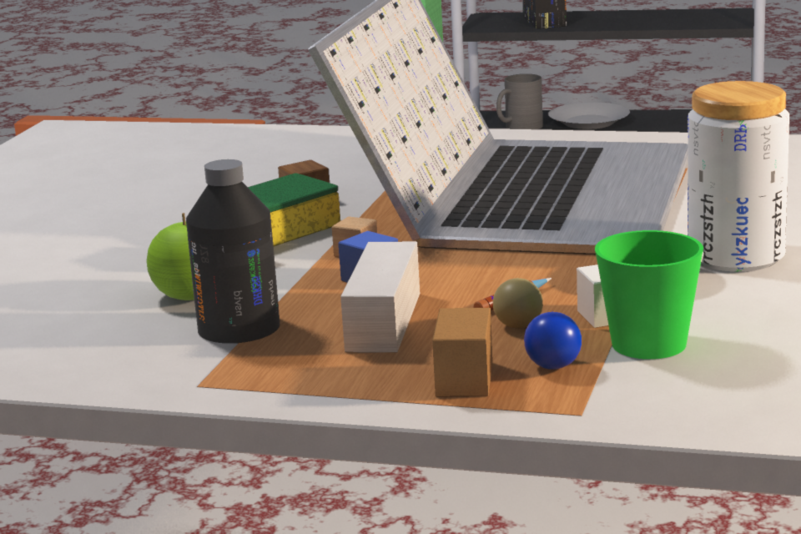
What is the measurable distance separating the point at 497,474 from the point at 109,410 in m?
1.32

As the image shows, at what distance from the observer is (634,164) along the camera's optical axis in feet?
5.40

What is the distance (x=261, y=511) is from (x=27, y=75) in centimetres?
310.4

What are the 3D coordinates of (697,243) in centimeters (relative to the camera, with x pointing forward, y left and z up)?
(122.2, -22.3, 1.8)

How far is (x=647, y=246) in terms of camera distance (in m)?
1.25

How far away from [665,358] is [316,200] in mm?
436

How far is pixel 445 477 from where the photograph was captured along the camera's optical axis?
2.44 meters

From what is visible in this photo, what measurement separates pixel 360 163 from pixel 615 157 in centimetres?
27.4

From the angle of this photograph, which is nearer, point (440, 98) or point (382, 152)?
point (382, 152)

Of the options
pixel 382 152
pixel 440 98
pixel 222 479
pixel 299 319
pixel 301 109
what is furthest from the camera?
pixel 301 109

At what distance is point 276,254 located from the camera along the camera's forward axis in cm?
148.8

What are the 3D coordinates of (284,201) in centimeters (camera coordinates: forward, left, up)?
(150.6, 10.7, 6.1)

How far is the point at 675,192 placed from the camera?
1.57 m

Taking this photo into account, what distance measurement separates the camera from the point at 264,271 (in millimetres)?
1287

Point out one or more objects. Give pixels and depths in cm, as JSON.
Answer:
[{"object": "ball", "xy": [517, 302], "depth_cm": 126.7}, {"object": "block", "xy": [380, 297], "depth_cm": 124.3}]

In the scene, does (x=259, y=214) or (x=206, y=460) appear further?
(x=206, y=460)

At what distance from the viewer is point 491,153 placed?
1.71 meters

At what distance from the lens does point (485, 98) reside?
4.56m
